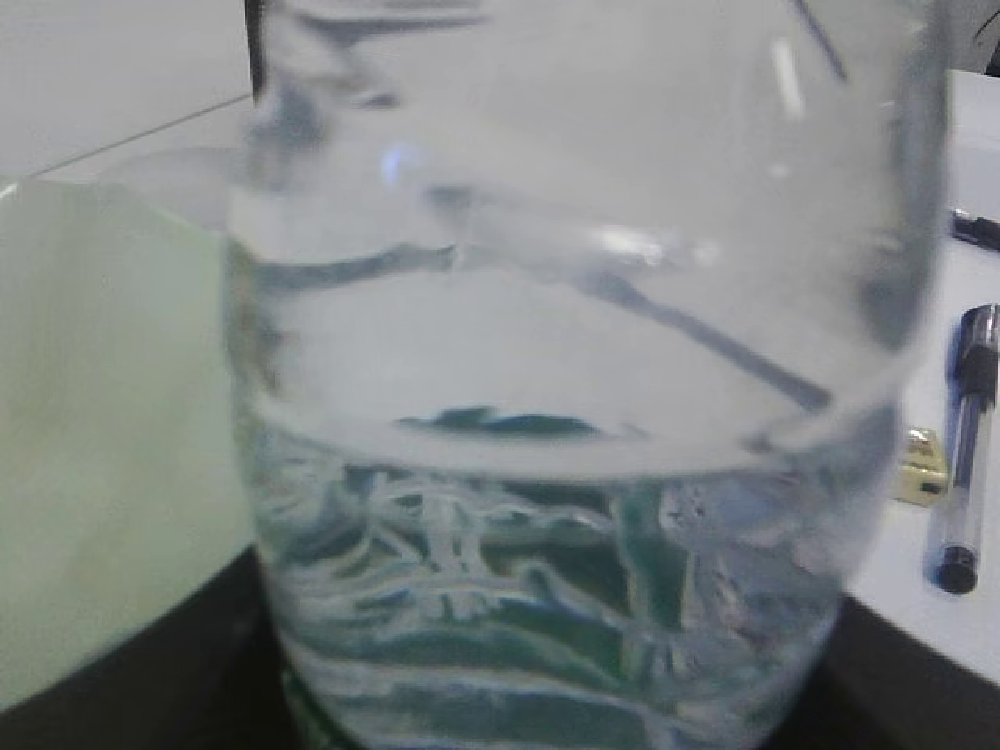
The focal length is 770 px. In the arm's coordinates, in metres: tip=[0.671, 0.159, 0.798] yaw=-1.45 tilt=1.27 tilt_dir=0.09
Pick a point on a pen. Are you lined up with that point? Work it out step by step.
Pen: pixel (977, 347)
Spot straight below the gripper: (486, 723)
Gap right in the picture ~ 0.170 m
Gap up in the picture ~ 0.143 m
Picture right, in the arm's axes = (cos(yaw), sin(yaw)) = (cos(-1.45), sin(-1.45)) = (0.121, -0.993)
Picture up, in the arm's axes = (-sin(yaw), cos(yaw)) = (0.993, 0.121)
Move = gap right * picture right + gap up * picture up = 0.170 * (0.121, -0.993) + 0.143 * (0.993, 0.121) = (0.163, -0.152) m
Goal = tip + move = (0.671, 0.159) + (0.163, -0.152) = (0.834, 0.007) m
Length of the move = sqrt(0.163**2 + (-0.152)**2) = 0.223 m
Lined up (within 0.02 m)? 0.223 >= 0.02, so no
